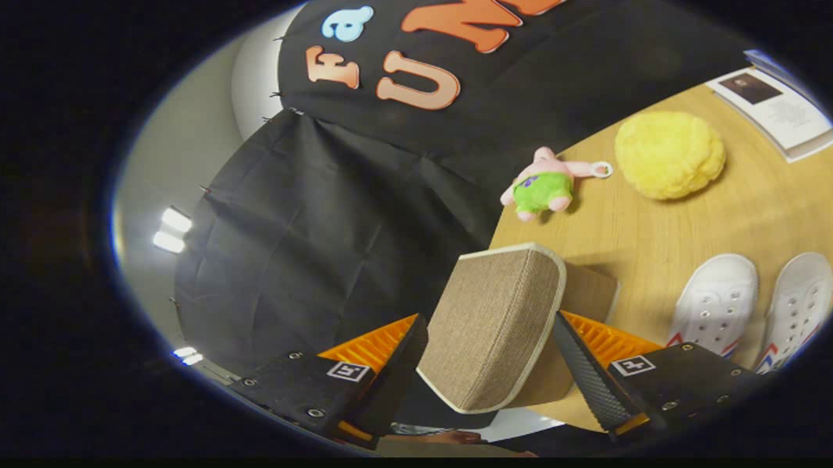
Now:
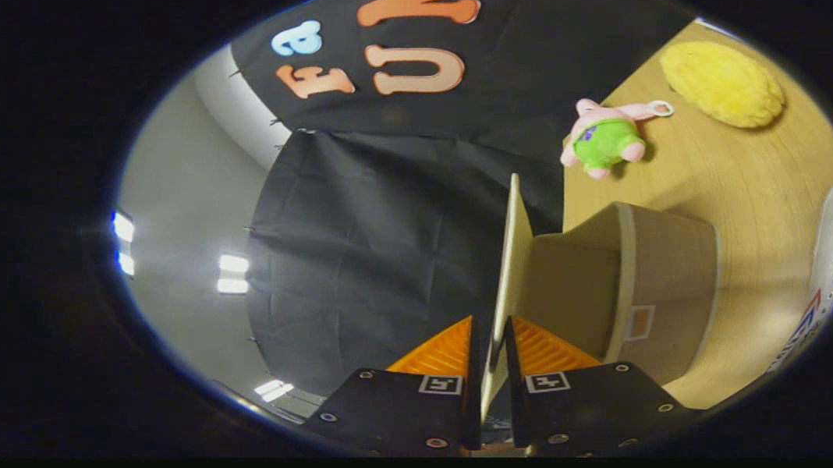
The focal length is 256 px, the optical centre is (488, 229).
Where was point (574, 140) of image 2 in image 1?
[516, 184]
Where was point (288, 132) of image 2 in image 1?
[280, 107]
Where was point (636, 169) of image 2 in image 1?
[558, 218]
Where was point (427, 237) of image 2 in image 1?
[364, 238]
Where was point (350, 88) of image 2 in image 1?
[355, 84]
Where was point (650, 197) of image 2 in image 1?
[561, 244]
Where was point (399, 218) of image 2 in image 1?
[345, 214]
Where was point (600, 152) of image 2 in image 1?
[533, 199]
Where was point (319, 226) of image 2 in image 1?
[273, 202]
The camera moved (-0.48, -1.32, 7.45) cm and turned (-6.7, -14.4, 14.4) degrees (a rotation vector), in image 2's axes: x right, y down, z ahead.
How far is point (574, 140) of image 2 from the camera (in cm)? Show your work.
Same point in image 1: (516, 184)
Lens distortion: too large to triangulate
Depth ~ 40.6 cm
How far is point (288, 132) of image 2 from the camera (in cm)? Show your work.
Same point in image 1: (280, 107)
Lens distortion: too large to triangulate
Depth ~ 76.2 cm
